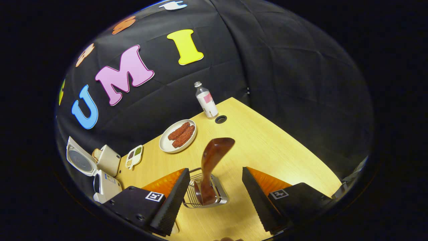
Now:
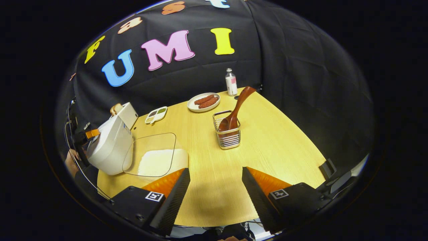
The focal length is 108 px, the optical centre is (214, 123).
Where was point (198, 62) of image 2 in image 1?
[161, 81]
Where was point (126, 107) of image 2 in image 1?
[104, 152]
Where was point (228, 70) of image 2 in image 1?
[197, 85]
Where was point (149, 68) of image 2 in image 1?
[111, 103]
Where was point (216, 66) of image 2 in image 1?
[185, 80]
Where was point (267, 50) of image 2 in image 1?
[243, 44]
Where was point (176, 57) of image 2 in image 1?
[134, 82]
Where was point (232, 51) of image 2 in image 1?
[200, 55]
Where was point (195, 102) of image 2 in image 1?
[169, 137]
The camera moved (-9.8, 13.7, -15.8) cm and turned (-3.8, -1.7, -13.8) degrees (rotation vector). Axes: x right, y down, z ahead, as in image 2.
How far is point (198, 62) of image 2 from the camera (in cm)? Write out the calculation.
Same point in image 1: (161, 81)
Lens distortion: too large to triangulate
Depth ≈ 68.5 cm
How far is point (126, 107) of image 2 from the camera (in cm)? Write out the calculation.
Same point in image 1: (104, 152)
Lens distortion: too large to triangulate
Depth ≈ 57.7 cm
